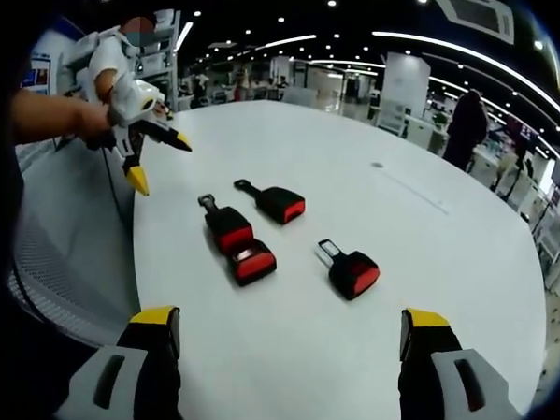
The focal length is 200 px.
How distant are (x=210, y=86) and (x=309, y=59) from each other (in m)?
3.290

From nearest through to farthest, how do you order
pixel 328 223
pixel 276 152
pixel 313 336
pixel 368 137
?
pixel 313 336
pixel 328 223
pixel 276 152
pixel 368 137

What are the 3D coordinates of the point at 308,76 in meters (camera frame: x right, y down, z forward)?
(0.844, -3.993, 4.904)

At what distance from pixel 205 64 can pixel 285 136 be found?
6.245 metres

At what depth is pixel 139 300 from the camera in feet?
0.594

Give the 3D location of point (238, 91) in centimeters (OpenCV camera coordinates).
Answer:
(-113.7, -327.1, 468.2)

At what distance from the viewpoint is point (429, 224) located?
317mm

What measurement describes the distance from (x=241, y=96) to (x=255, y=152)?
201.98 inches

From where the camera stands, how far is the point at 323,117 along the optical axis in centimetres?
110.3

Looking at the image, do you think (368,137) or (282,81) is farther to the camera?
(282,81)

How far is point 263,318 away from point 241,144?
548mm

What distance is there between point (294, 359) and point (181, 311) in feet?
0.434

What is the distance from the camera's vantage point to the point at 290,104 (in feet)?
5.145

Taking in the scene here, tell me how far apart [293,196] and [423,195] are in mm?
361

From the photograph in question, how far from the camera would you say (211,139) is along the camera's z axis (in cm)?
66.7

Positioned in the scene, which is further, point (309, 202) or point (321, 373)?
point (309, 202)

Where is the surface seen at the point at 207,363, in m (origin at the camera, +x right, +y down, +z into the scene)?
(-0.071, 0.147, 0.139)

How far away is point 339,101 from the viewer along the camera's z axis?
16.040 feet

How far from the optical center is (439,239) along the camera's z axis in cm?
28.3

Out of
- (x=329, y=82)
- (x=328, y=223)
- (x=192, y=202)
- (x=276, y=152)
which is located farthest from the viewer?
(x=329, y=82)

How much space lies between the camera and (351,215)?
1.090ft

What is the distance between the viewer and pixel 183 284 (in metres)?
0.211

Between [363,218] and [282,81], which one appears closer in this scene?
[363,218]
